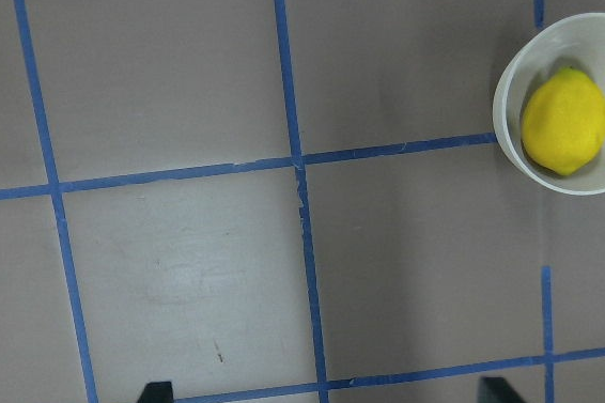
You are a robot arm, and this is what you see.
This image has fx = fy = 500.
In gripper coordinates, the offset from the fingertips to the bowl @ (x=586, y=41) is 255 mm right, 177 mm up and 304 mm forward.
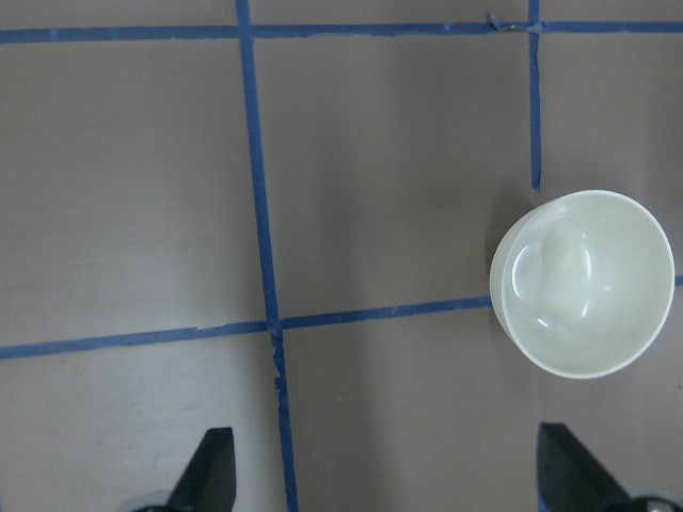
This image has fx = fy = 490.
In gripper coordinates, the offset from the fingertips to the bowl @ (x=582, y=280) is 201 mm right, 5 mm up and 294 mm forward.
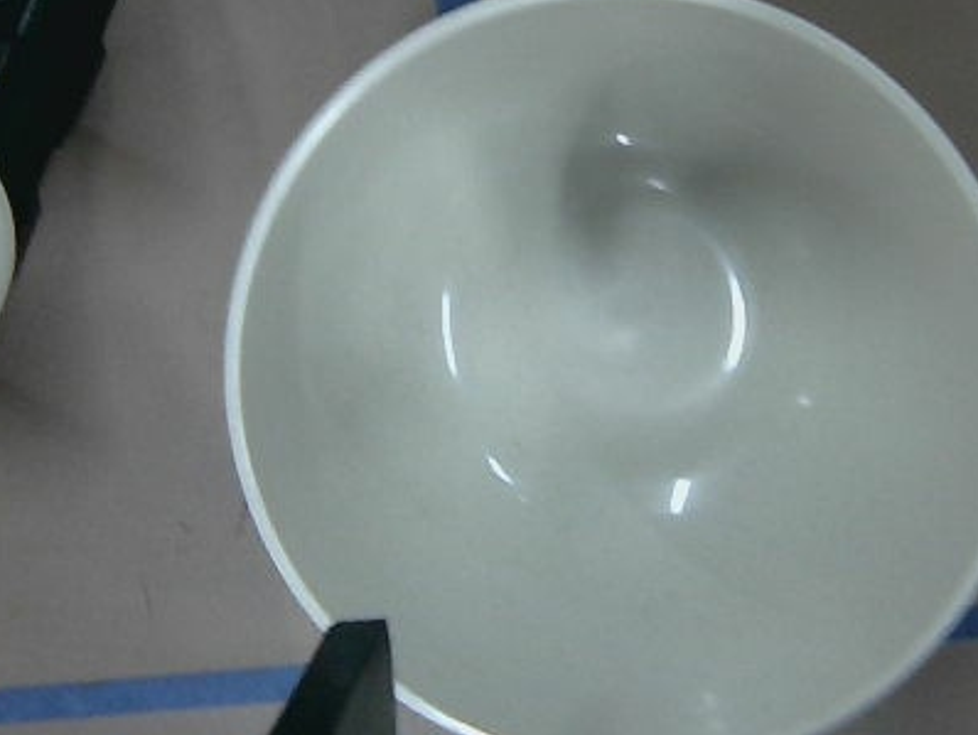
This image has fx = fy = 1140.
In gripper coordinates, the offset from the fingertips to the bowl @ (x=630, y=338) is 17 mm left, 18 mm up and 121 mm forward.
